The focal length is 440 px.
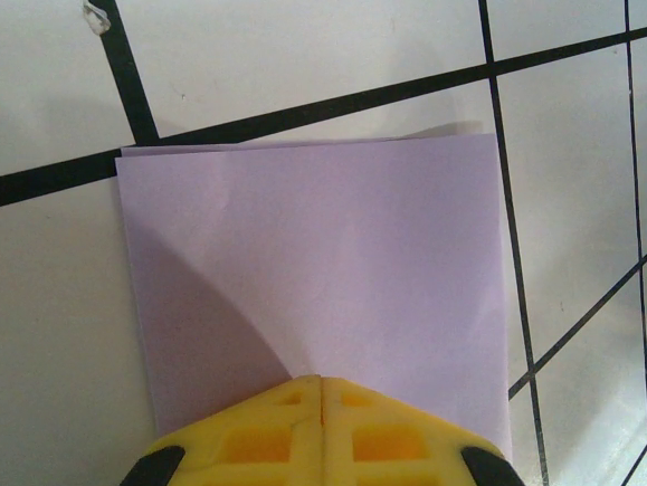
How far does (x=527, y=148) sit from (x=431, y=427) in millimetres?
104

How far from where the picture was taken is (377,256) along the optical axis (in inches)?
4.09

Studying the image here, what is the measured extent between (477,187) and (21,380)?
0.373 ft

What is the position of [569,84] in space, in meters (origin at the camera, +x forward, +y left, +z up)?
(0.155, -0.086, 0.055)

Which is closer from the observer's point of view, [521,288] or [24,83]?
[24,83]

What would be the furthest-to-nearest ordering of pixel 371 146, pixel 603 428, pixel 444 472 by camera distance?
pixel 603 428 > pixel 371 146 > pixel 444 472

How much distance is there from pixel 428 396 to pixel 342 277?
0.046 m

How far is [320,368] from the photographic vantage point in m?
0.096

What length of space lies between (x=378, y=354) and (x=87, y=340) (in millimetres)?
64

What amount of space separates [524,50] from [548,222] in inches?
2.23

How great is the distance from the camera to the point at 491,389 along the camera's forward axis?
0.138 m

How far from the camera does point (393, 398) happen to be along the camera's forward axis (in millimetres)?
111

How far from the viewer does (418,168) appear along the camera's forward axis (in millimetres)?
110

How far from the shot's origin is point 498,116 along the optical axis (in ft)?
0.426

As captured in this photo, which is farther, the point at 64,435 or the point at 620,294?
the point at 620,294

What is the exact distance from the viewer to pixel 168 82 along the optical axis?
0.235ft

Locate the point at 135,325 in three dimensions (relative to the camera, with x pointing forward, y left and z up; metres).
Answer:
(0.072, 0.031, -0.014)

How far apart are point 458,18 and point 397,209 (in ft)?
0.179

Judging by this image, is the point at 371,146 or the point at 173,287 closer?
the point at 173,287

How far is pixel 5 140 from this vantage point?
5.9 centimetres

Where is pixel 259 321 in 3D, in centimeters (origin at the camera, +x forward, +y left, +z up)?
(8.6, 1.2, -1.5)

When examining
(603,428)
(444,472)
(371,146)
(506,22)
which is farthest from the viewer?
(603,428)

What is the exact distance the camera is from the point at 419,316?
0.376 feet
